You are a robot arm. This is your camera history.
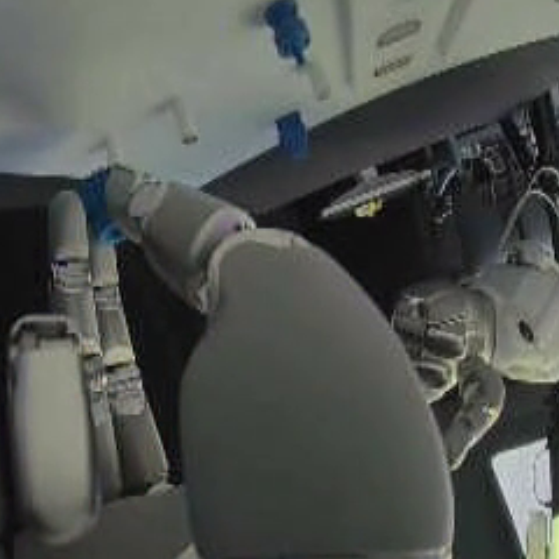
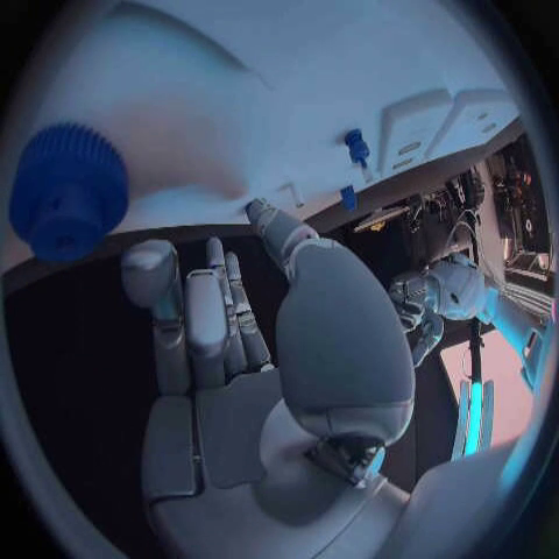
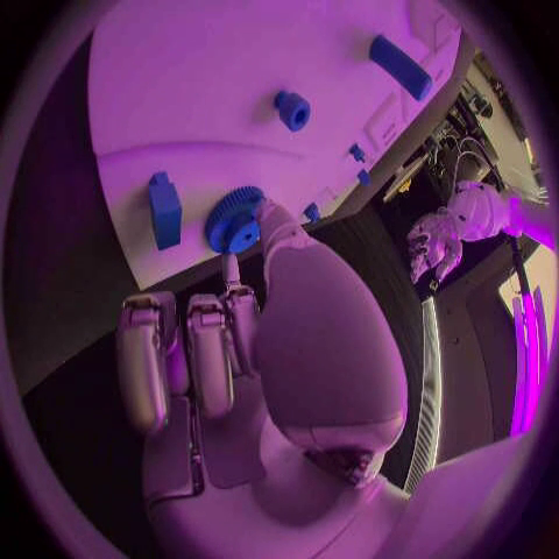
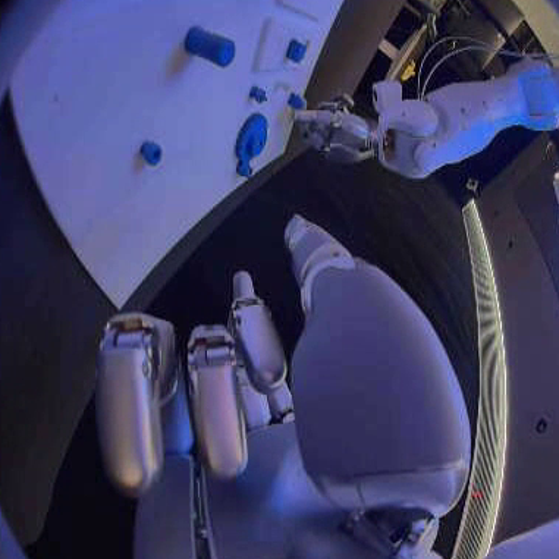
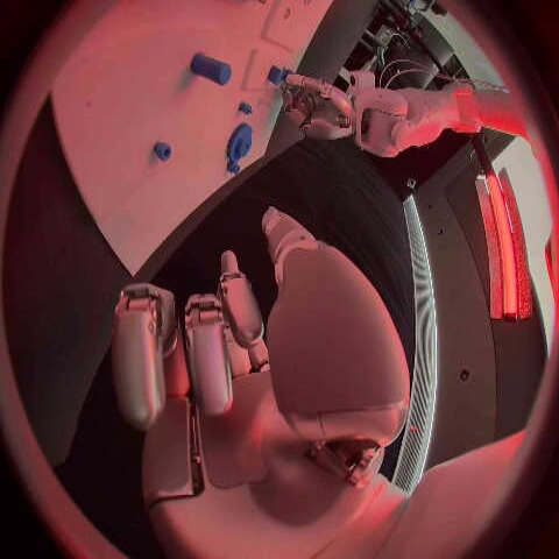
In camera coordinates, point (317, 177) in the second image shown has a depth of 136 mm.
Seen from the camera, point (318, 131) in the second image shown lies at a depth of 77 mm.
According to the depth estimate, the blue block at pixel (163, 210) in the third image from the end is 55 mm from the camera.
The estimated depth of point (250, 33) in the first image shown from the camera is 119 mm.
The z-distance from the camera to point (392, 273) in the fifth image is 1127 mm.
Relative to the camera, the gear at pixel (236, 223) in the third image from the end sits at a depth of 119 mm.
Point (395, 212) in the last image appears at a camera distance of 1564 mm.
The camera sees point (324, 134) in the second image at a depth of 79 mm.
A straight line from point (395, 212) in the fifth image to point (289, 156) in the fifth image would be 1489 mm long.
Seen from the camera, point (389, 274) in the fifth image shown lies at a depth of 1097 mm.
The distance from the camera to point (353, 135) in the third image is 136 mm.
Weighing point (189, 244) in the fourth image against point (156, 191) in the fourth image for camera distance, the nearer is point (156, 191) in the fourth image.
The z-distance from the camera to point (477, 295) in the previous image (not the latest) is 1123 mm.
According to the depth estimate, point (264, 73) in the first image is 156 mm from the camera.
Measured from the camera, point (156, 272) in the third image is 115 mm away.
